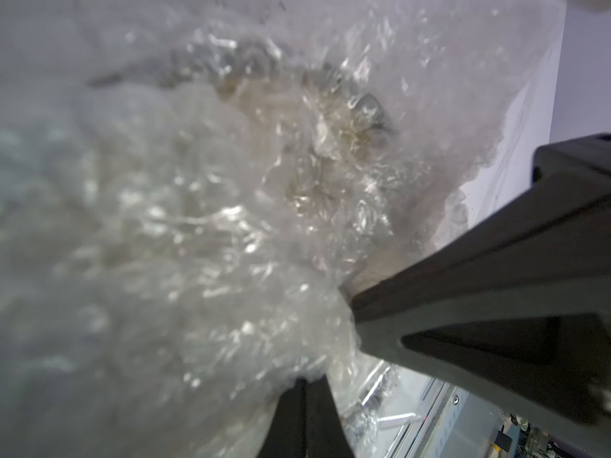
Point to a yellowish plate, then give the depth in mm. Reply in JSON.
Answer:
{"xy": [320, 178], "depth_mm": 85}

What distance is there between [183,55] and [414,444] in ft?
0.927

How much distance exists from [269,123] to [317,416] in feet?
0.241

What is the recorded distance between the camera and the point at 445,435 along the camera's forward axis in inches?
10.61

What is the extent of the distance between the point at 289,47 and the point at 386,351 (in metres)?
0.099

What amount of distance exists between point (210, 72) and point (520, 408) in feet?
0.419

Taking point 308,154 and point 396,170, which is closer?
point 308,154

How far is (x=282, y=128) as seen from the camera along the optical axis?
0.071 metres

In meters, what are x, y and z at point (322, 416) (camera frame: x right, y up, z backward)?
(0.004, -0.046, -0.067)

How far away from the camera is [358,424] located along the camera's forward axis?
152 mm

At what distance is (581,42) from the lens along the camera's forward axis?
1.156 feet

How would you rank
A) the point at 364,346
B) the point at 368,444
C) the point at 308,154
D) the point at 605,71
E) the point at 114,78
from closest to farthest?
the point at 114,78
the point at 308,154
the point at 364,346
the point at 368,444
the point at 605,71

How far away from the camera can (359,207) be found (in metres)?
0.101

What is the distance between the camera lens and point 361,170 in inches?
3.82

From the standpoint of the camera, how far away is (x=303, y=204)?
8.3 cm

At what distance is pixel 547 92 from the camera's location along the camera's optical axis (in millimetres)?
303

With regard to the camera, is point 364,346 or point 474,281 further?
point 364,346

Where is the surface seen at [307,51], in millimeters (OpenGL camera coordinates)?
(1, 48, -73)
